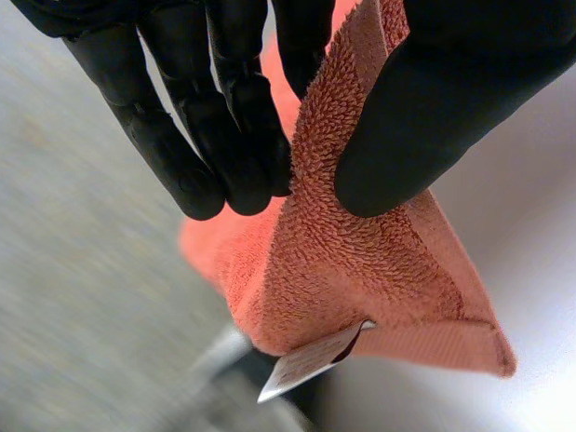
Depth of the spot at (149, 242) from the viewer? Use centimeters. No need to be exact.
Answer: The spot at (149, 242) sits 54 cm from the camera.
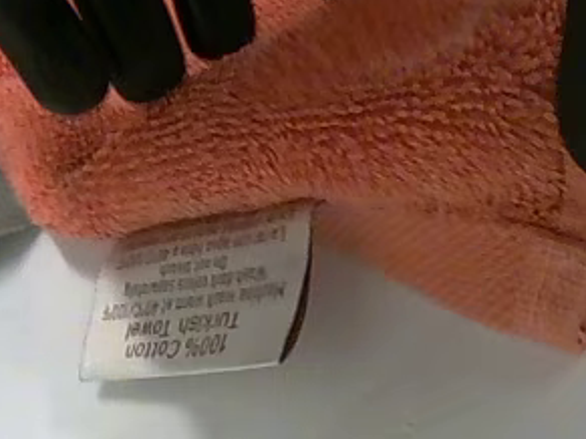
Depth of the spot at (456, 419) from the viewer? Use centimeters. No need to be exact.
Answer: The spot at (456, 419) sits 12 cm from the camera.
